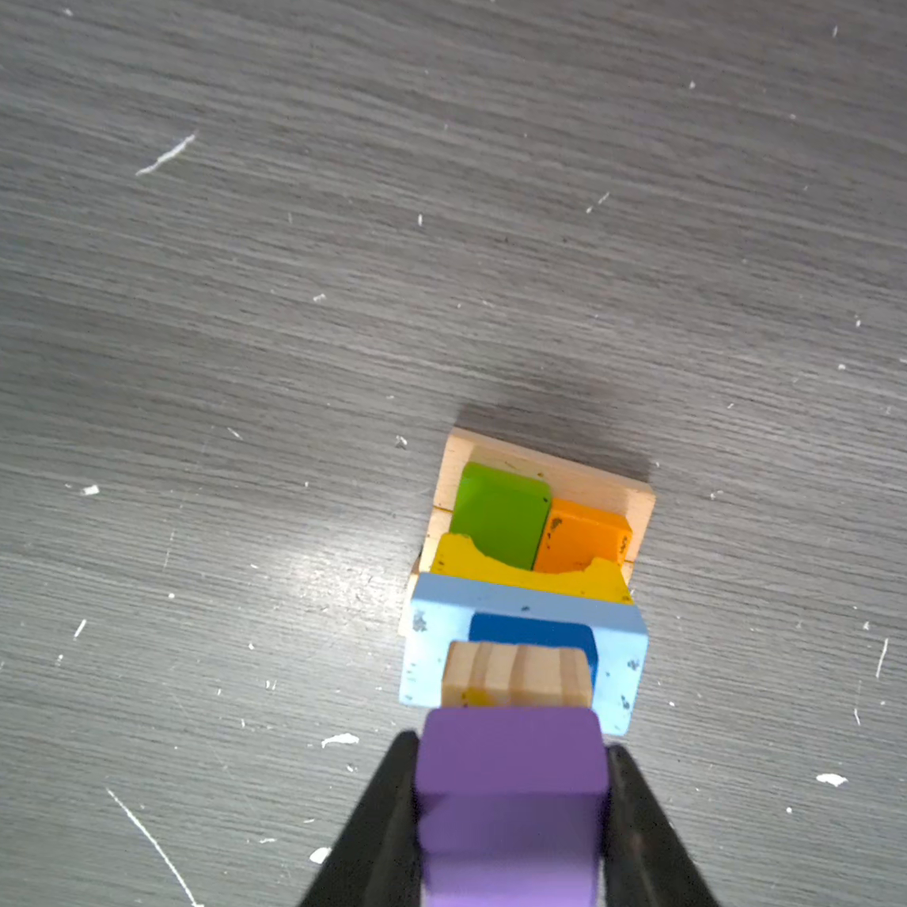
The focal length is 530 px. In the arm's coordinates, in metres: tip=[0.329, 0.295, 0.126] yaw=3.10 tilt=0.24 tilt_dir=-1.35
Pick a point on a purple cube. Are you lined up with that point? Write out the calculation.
Purple cube: at (510, 808)
Where the gripper would land: (519, 770)
Error right in the image ≈ 0.000 m
Error up in the image ≈ 0.009 m (as if seen from straight overhead; perspective puts the point's pixel below the landing spot)
Image right, in the arm's axes = (cos(yaw), sin(yaw)) = (cos(3.10), sin(3.10)) = (-0.999, 0.042)
Image up, in the arm's axes = (-sin(yaw), cos(yaw)) = (-0.042, -0.999)
Move = error right * image right + error up * image up = 0.000 * (-0.999, 0.042) + 0.009 * (-0.042, -0.999) = (0.000, -0.009) m
New position = tip + move = (0.329, 0.295) + (0.000, -0.009) = (0.329, 0.286) m
Distance to move = sqrt(0.000^2 + (-0.009)^2) = 0.009 m
Lined up (within 0.02 m)? 0.009 < 0.02, so yes
